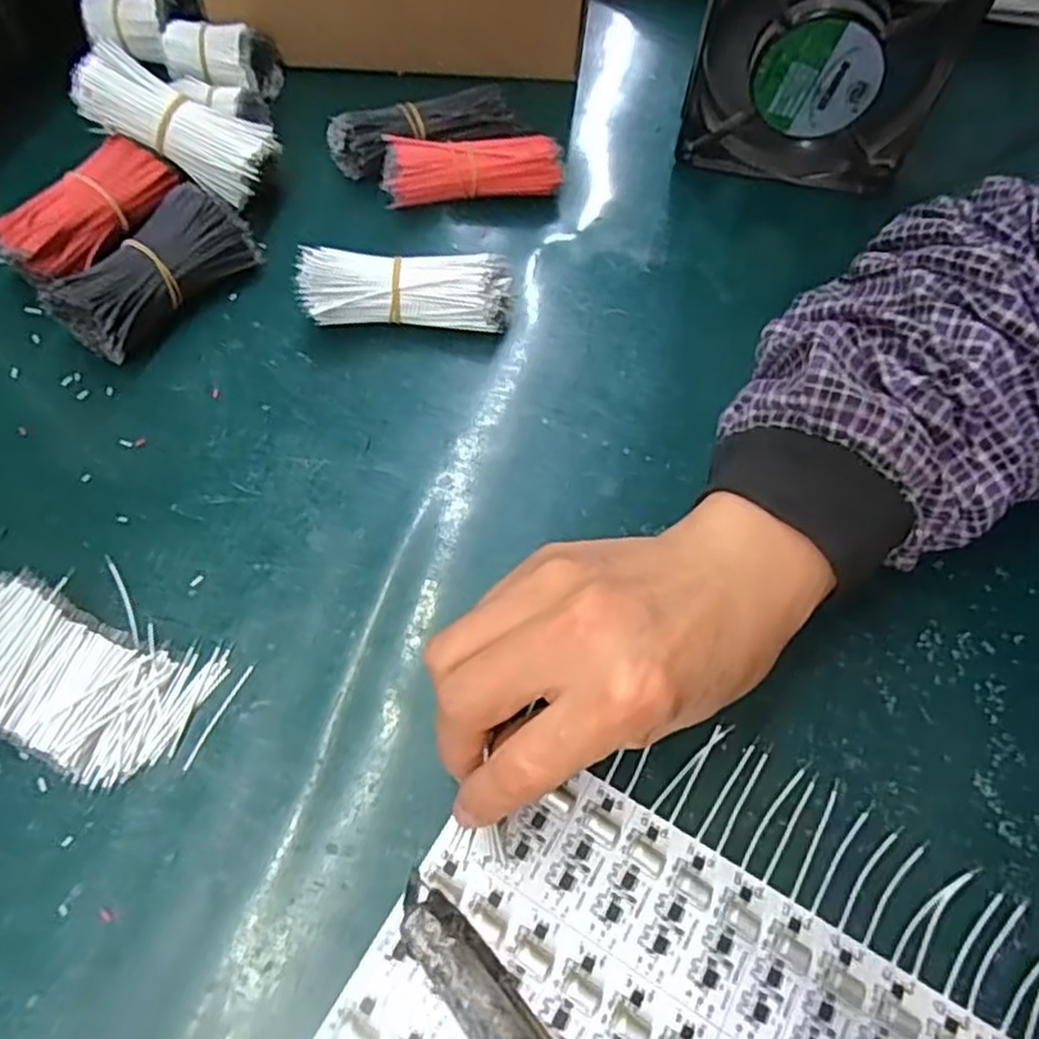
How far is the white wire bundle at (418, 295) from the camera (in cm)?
35.8
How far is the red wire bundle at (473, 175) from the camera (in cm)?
40.1
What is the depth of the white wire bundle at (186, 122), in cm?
37.7
